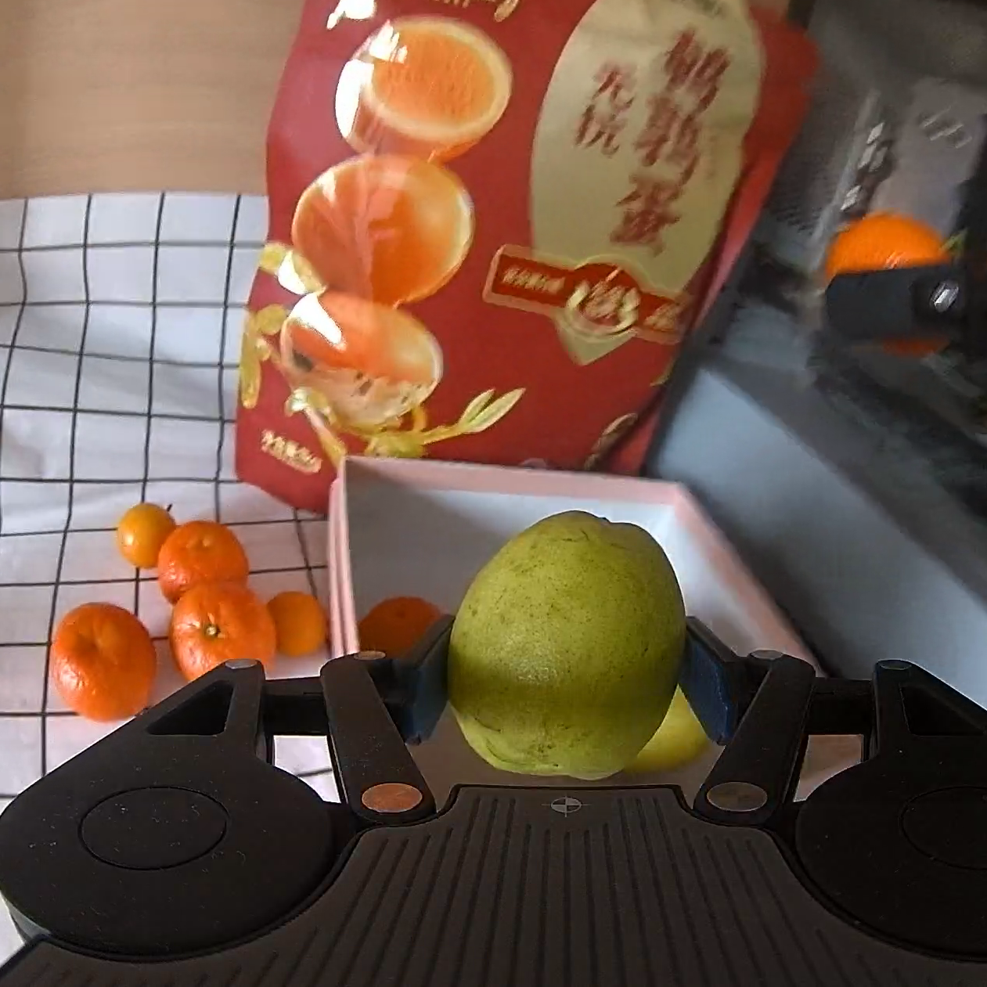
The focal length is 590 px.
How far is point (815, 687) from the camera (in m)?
0.087
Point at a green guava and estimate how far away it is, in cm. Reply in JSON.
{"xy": [566, 646], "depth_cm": 10.9}
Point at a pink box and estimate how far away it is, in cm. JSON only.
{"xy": [704, 552], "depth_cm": 32.1}
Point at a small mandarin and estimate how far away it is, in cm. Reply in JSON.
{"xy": [398, 621], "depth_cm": 23.5}
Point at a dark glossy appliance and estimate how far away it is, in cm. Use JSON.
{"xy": [953, 455], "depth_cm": 30.9}
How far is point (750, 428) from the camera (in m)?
0.350
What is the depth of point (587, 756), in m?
0.109
